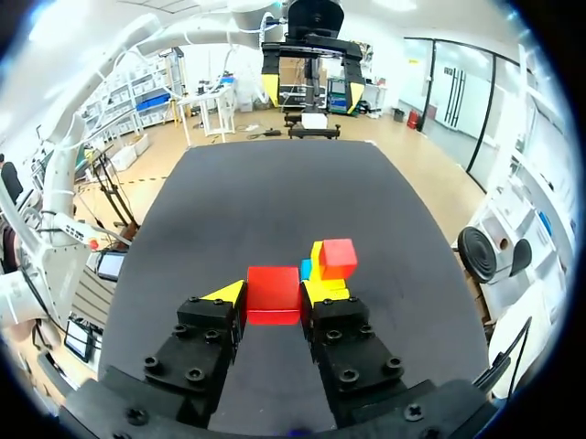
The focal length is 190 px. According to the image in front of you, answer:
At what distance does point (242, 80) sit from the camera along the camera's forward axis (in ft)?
10.619

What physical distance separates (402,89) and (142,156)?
570.8 centimetres

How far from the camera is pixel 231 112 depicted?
2.841 meters

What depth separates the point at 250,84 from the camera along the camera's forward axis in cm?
332.4

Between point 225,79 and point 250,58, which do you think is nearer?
point 225,79

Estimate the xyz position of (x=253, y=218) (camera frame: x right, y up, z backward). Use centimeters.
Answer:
(-5.2, -1.0, -36.9)

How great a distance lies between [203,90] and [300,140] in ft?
6.746

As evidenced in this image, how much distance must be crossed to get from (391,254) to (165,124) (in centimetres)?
462.1

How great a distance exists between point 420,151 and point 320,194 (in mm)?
3107

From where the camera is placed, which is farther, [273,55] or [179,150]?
[179,150]

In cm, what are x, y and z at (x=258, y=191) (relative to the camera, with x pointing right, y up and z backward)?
(-4.8, 4.7, -42.7)

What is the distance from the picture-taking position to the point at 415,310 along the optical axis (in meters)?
0.220

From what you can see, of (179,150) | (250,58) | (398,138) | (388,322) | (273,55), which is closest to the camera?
(273,55)

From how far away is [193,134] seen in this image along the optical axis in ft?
9.096

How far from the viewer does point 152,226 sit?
0.351m

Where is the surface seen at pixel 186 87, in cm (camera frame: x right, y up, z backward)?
(-201.9, 270.4, -316.1)

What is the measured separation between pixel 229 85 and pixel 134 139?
1.839 m

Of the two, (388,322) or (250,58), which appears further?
(250,58)

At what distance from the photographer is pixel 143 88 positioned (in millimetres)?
2743

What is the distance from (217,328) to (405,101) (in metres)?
5.377

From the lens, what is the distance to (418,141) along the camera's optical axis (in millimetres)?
2746

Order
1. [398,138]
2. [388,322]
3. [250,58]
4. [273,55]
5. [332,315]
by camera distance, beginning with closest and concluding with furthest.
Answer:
1. [332,315]
2. [273,55]
3. [388,322]
4. [398,138]
5. [250,58]

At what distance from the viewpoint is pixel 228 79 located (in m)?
2.515
